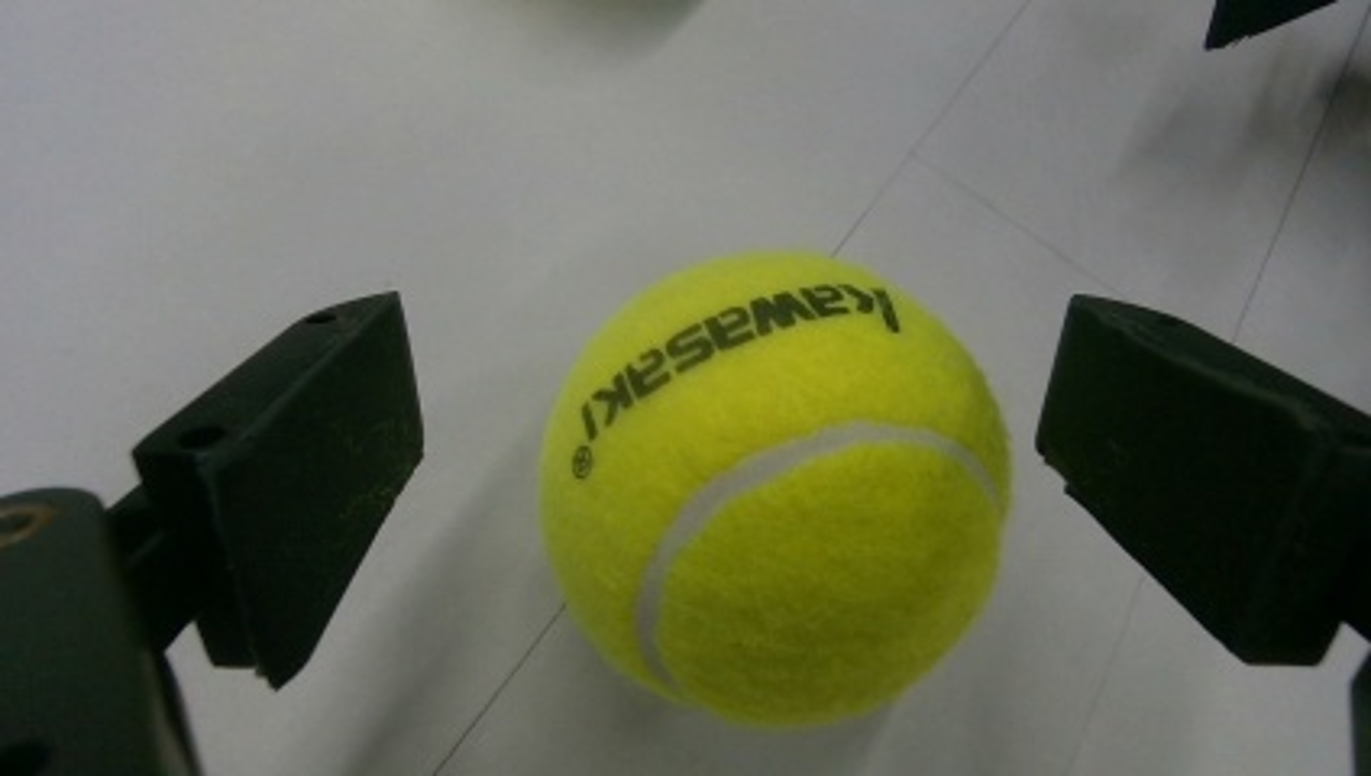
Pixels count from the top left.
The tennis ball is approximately 2.3 in in width.
